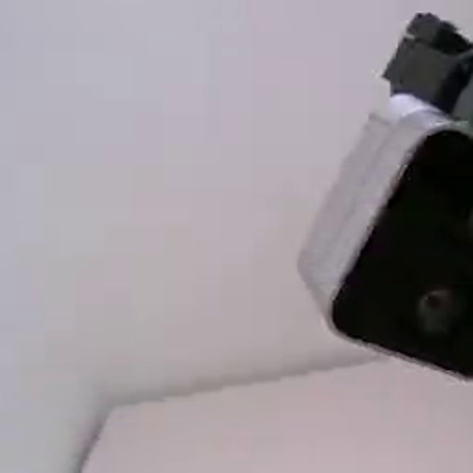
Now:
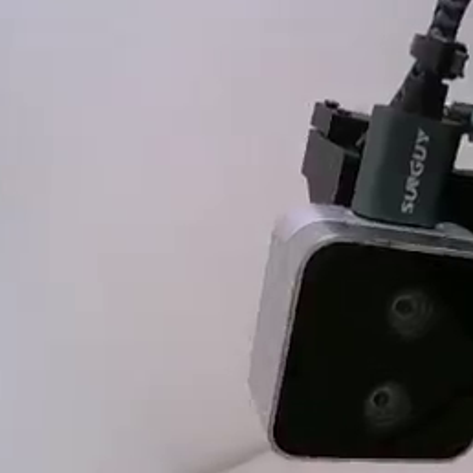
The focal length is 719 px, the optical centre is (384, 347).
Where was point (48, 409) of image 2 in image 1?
out of view
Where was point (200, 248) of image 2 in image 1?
[171, 174]
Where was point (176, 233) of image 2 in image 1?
[149, 153]
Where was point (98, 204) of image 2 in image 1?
[74, 104]
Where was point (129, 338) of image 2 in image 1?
[77, 247]
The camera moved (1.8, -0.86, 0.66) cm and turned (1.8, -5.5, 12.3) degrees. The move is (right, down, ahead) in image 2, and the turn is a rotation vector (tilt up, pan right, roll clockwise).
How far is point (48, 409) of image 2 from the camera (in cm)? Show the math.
In image 1: out of view, so can't triangulate
Depth by eye ~ 76.5 cm
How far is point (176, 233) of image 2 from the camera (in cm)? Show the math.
In image 1: (149, 153)
Lens distortion: small
Without the rotation = (149, 153) rotated by (-1.8, 5.5, -12.3) degrees = (192, 227)
Disparity in x = 192 - 176 = 16 px
Pixels from centre = 192 - 384 = -192 px
Depth = (focal length * move right - pixels from centre * move ahead) / disparity = (719 * 1.8 - (-192) * 0.66) / 16 = (1294.2 - (-126.72)) / 16 = 1420.92 / 16 = 88.8 cm
